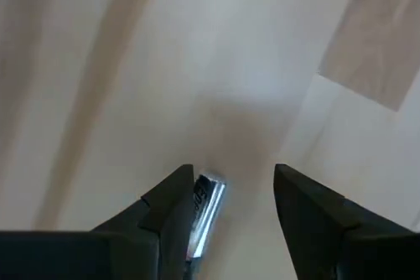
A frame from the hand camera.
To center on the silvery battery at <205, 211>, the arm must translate left.
